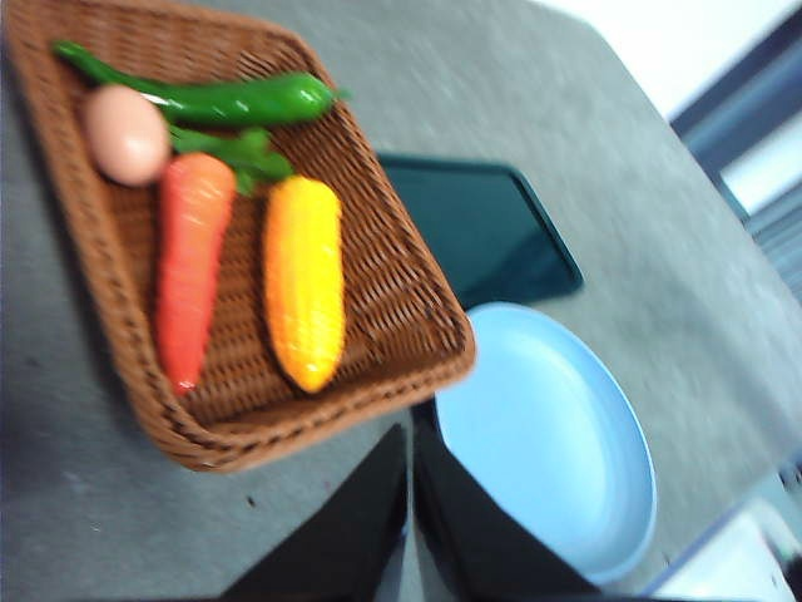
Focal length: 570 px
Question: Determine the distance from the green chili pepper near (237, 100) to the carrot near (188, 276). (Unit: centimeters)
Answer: Somewhere around 14.7cm.

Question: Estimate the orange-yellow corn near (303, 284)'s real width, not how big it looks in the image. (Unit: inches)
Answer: Approximately 1.8in.

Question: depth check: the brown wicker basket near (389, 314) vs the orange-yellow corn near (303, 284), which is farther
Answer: The more distant is the brown wicker basket.

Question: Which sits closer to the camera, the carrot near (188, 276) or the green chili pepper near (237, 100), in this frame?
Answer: Should be the carrot.

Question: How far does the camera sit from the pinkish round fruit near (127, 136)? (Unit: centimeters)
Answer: Roughly 31.3cm from the viewpoint.

